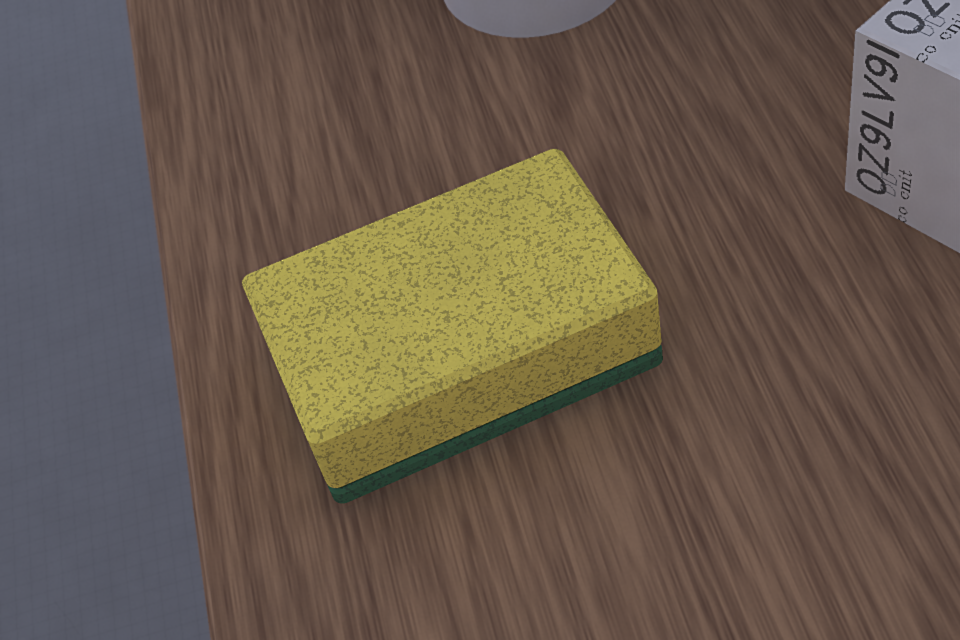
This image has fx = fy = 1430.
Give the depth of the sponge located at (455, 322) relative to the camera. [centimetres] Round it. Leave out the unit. 33
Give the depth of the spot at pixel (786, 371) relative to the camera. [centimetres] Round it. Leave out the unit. 34
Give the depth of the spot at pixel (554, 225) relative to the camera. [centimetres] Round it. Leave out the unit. 34
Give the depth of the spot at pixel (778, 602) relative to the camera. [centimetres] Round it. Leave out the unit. 31
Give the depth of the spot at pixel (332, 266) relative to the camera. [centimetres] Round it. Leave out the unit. 35
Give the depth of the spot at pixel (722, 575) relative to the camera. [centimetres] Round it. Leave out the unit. 31
